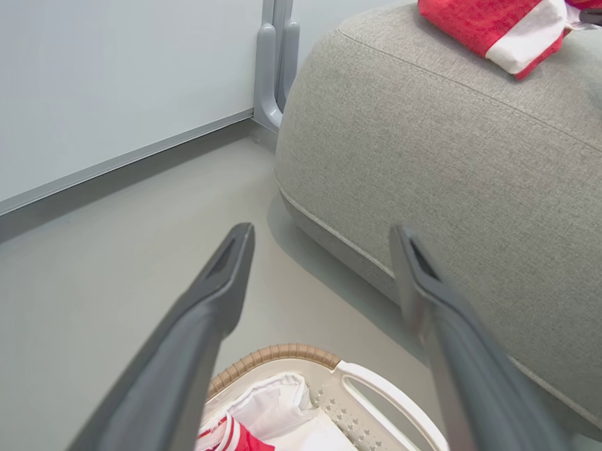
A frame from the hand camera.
Q: Looking at this photo, what's the depth of the spot at pixel (471,336)? No need to be exact. Don't use digits.
A: three inches
Q: Estimate the distance that separates the spot at pixel (225,47) and the spot at pixel (578,35). No need to be exact. Don't use digits.
A: nineteen inches
Q: Estimate depth: the spot at pixel (225,47). No need to be exact. Don't use digits.
A: twenty-two inches
Q: Find the distance between the spot at pixel (373,245) and the spot at pixel (150,66). No need to be exact. Don't use digits.
A: sixteen inches
Q: Is the spot at pixel (578,35) nearer than 6 inches to the camera or not? Return a boolean.
A: false
